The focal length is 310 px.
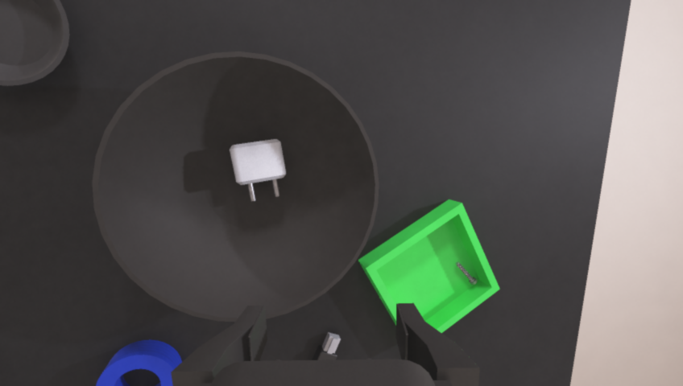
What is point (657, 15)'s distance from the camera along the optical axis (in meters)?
1.265

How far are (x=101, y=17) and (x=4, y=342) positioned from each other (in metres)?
0.243

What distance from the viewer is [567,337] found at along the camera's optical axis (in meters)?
0.391

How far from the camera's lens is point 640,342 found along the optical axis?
61.04 inches

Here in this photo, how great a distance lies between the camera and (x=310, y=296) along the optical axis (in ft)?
0.745

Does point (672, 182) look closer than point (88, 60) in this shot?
No

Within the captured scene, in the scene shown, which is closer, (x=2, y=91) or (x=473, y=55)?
(x=2, y=91)

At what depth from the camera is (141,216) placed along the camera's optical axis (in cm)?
21.0

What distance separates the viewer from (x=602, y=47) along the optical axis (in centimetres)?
33.9

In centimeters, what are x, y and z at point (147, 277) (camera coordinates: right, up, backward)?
(-12.4, -5.4, -19.8)

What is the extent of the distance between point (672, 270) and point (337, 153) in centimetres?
213.2

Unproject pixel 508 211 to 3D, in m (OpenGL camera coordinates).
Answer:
(0.181, -0.020, -0.336)

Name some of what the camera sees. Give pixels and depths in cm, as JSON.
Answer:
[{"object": "tray", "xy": [432, 267], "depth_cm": 31.6}, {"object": "bolt", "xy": [471, 279], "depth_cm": 32.5}, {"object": "plug", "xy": [328, 348], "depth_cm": 28.9}, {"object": "bowl", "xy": [199, 203], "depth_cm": 24.4}, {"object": "charger", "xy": [258, 164], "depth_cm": 23.0}]

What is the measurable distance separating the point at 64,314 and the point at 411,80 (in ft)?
1.111

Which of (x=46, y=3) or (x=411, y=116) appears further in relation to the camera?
(x=411, y=116)

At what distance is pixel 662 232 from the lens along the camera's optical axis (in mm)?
1474

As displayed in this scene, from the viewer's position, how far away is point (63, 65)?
212mm

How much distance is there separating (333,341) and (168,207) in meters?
0.184
